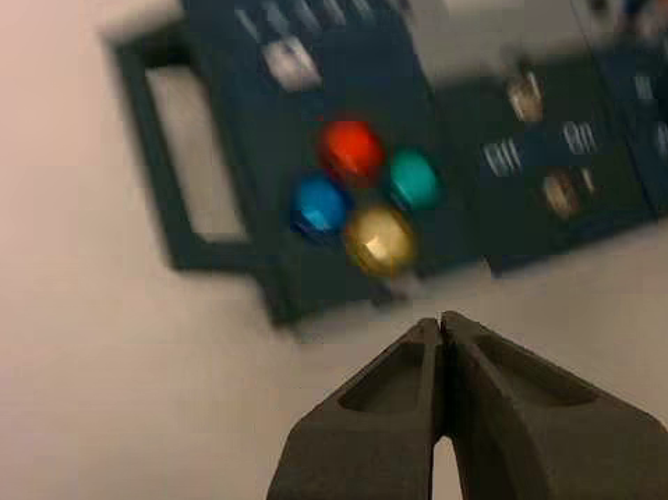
Q: Say whether pixel column 491, row 102 is located less than 40 cm from the camera that shot this. Yes or no?
A: Yes.
Q: Given pixel column 279, row 222 and pixel column 484, row 378, return the one farther from the camera.
A: pixel column 279, row 222
Q: farther from camera: pixel column 339, row 294 than pixel column 102, row 201? Yes or no?
A: No.
Q: Say how far pixel column 279, row 222 is from pixel column 491, row 102. In centimetres, please.
A: 13.3
Q: Distance between pixel column 102, row 201 and pixel column 339, row 294 please
In centimetres, please.
A: 17.2
Q: What depth would a depth sensor at the camera report for pixel column 406, row 229 in centimetres?
A: 30.2
Q: Taking 71 cm as the threshold, is pixel column 441, row 202 beyond it from the camera? Yes or no?
A: No.
